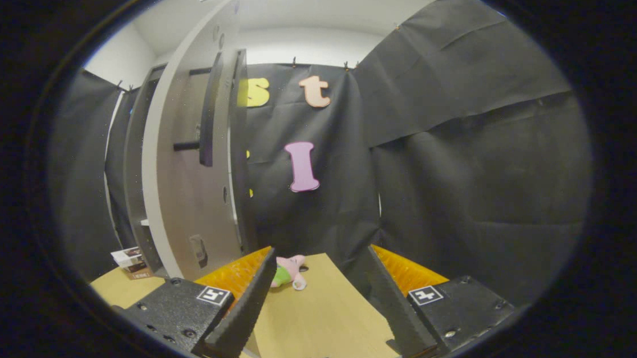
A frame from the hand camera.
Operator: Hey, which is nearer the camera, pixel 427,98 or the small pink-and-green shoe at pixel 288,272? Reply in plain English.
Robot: Pixel 427,98 is closest.
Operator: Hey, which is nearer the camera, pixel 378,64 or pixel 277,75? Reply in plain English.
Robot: Pixel 378,64 is closest.
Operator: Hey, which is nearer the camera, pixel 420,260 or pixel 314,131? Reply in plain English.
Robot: Pixel 420,260 is closest.
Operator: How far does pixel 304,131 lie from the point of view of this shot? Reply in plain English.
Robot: The depth is 107.2 centimetres.
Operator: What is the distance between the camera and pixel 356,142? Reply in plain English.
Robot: 106.0 centimetres, roughly.
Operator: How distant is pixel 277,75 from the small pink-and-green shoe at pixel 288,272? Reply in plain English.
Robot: They're about 131.2 centimetres apart.
